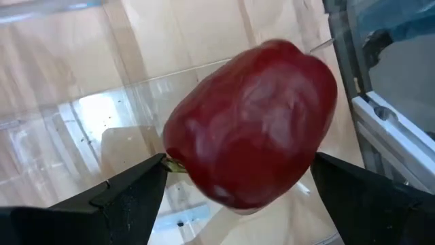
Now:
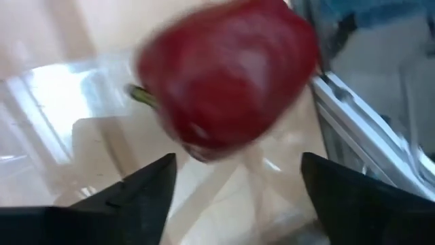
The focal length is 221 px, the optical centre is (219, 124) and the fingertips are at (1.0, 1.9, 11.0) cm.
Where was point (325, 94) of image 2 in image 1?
[365, 113]
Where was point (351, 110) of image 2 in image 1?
[394, 129]
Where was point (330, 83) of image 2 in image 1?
[371, 101]
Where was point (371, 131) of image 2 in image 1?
[415, 149]
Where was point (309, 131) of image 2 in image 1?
[347, 148]
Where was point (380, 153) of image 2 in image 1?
[424, 169]
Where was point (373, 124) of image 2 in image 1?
[418, 142]
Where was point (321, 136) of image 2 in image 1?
[360, 153]
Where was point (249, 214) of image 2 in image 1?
[281, 232]
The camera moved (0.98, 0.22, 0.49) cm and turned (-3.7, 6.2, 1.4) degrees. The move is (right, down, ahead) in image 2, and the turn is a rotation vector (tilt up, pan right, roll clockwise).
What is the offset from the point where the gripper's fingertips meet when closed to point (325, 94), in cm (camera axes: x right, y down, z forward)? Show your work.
Same point in image 1: (365, 113)
Lens distortion: small
Without the rotation = (365, 113) rotated by (3.7, -6.2, -1.4) degrees = (333, 97)
Parallax in x = 333 - 325 = 8 px, too small to triangulate
Estimated depth ≈ 15.5 cm
Right of the camera = (x - centre x) · depth / focal length = (325 - 219) · 15.5 / 221 = 7.4 cm
Down from the camera = (y - centre y) · depth / focal length = (94 - 124) · 15.5 / 221 = -2.1 cm
From the fingertips = (right, down, depth) - fingertips = (7.4, -2.1, 15.5) - (1.0, 1.9, 11.0) = (6.4, -4.0, 4.5) cm
Is that point where the fingertips would close? no
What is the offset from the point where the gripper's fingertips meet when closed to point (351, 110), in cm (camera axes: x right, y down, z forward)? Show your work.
Same point in image 1: (394, 129)
Lens distortion: small
Without the rotation = (394, 129) rotated by (3.7, -6.2, -1.4) degrees = (358, 111)
Parallax in x = 358 - 351 = 7 px, too small to triangulate
Estimated depth ≈ 14.6 cm
Right of the camera = (x - centre x) · depth / focal length = (351 - 219) · 14.6 / 221 = 8.7 cm
Down from the camera = (y - centre y) · depth / focal length = (110 - 124) · 14.6 / 221 = -0.9 cm
From the fingertips = (right, down, depth) - fingertips = (8.7, -0.9, 14.6) - (1.0, 1.9, 11.0) = (7.7, -2.8, 3.6) cm
Is that point where the fingertips would close? no
